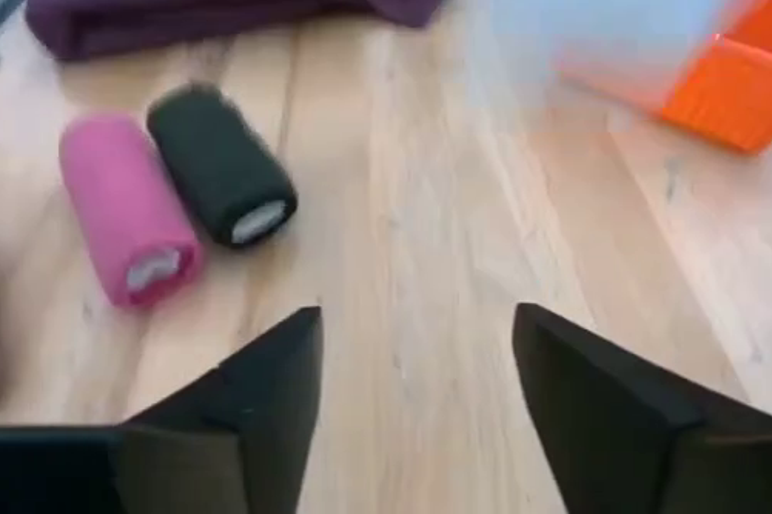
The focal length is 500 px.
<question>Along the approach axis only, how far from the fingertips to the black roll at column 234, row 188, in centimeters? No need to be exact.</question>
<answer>11 cm</answer>
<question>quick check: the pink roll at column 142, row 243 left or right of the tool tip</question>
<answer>Left</answer>
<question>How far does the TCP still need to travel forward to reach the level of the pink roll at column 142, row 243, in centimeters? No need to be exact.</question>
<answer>8 cm</answer>
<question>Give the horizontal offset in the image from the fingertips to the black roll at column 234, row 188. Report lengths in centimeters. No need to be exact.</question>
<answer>7 cm left</answer>
